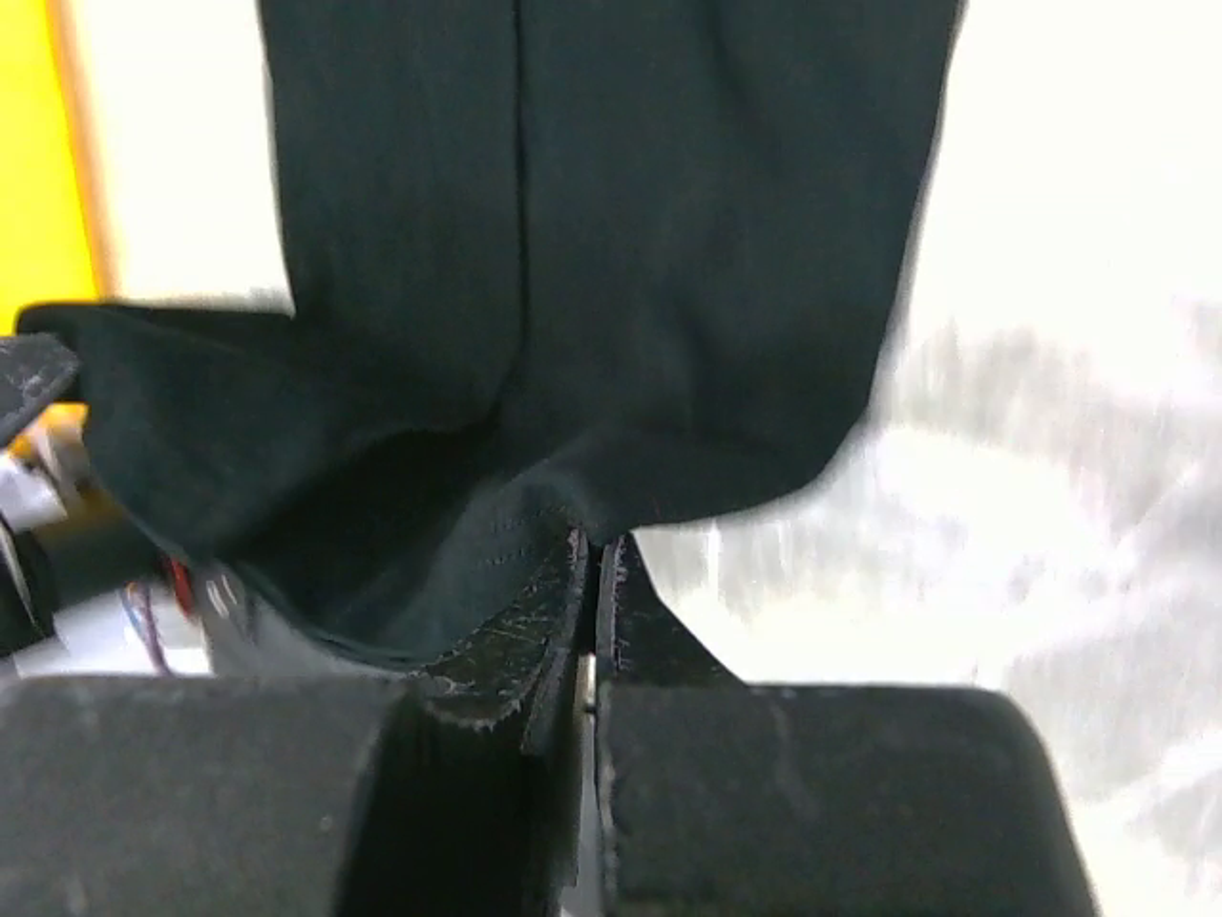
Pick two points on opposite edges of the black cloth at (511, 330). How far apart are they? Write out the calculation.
Actual span ≈ 26.2 cm
Edges: (21, 330), (884, 330)
Apparent span = 884 − 21 = 863 px
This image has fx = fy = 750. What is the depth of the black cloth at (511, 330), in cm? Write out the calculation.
Depth = focal length × actual span ÷ apparent span = 750 × 26.2 ÷ 863 = 22.8 cm
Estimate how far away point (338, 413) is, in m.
0.245
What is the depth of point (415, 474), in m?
0.270
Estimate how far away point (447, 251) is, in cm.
27.0
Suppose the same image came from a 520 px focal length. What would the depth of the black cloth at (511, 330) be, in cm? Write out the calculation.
Depth = focal length × actual span ÷ apparent span = 520 × 26.2 ÷ 863 = 15.8 cm
